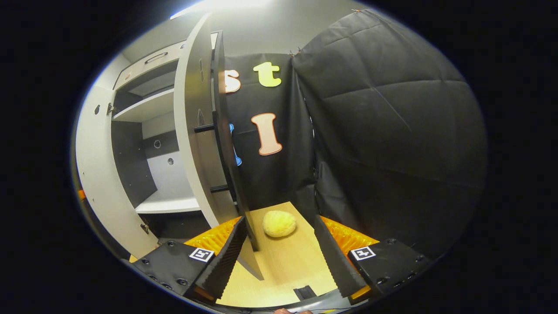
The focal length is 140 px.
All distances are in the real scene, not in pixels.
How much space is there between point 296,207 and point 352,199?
1.609 ft

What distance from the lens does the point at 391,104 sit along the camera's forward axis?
36.4cm

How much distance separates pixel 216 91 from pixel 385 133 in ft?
2.036

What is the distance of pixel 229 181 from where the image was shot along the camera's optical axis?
0.601 ft

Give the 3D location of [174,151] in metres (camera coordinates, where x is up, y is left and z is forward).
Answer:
(0.049, 0.498, 0.519)

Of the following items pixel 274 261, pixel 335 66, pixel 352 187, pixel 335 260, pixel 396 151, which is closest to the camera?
pixel 335 260

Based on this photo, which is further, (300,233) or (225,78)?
(225,78)

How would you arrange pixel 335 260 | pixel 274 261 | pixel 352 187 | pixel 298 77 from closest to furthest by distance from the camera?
pixel 335 260 → pixel 274 261 → pixel 352 187 → pixel 298 77

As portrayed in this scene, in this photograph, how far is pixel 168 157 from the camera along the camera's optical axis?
511 millimetres

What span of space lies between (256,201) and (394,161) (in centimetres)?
90.1

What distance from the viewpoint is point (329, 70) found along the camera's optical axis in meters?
0.569

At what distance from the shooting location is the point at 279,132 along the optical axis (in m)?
0.960

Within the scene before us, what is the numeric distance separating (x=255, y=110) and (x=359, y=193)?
2.870ft

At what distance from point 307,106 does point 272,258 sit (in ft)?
3.457

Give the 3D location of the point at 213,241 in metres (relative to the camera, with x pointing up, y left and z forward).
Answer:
(-0.074, 0.053, 0.084)

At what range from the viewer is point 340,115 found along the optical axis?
63.5 cm

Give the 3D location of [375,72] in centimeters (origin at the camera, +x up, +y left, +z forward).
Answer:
(41.3, -39.5, 36.4)

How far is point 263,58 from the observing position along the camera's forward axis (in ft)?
2.720

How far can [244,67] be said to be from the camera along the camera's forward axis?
79.0 cm

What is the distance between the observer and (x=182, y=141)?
0.419 ft

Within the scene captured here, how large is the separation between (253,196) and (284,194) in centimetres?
24.1

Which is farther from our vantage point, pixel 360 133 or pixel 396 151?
pixel 360 133

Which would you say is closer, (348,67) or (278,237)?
(348,67)
